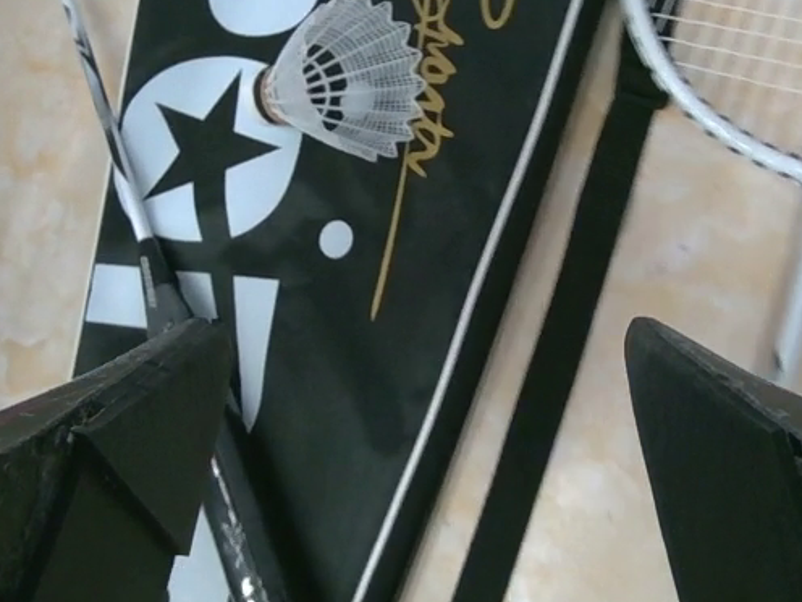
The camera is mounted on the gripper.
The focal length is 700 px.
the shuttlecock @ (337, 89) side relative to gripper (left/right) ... left
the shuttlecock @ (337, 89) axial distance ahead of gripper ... 16 cm
